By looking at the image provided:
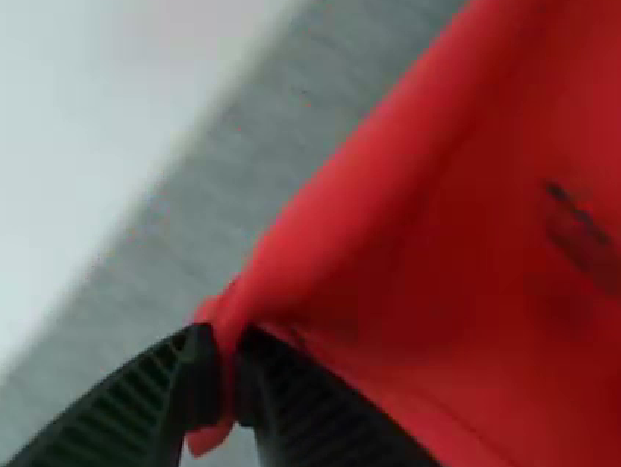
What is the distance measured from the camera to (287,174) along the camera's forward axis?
10.78 inches

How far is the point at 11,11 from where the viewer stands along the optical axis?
318mm

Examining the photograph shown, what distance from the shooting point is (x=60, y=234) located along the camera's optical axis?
0.30 metres

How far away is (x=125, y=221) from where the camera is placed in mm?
292

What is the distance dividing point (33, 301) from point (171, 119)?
106 millimetres

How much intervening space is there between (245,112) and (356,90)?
4.7 cm

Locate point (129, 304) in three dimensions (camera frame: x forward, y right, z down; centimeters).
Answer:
(28.8, -7.9, 3.1)

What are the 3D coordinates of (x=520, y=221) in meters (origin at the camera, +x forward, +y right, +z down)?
(0.226, 0.068, -0.004)

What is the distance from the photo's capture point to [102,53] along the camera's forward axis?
301 mm

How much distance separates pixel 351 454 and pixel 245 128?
0.20 metres

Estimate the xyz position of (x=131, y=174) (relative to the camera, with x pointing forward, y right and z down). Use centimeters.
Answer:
(29.3, -8.0, -2.7)

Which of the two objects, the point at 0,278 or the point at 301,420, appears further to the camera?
the point at 0,278

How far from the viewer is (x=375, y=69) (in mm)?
268

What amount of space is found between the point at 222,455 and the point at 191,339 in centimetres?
16.0

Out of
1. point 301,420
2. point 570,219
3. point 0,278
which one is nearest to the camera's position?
point 301,420

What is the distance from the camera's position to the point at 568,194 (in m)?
0.22

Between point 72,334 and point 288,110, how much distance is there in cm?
13.9

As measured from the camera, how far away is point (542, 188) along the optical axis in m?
0.23

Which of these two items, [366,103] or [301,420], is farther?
[366,103]

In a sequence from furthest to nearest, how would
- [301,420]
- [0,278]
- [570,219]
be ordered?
1. [0,278]
2. [570,219]
3. [301,420]

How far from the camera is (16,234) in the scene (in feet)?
1.00

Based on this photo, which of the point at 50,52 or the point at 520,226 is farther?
the point at 50,52

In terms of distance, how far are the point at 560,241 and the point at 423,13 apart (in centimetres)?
10.4
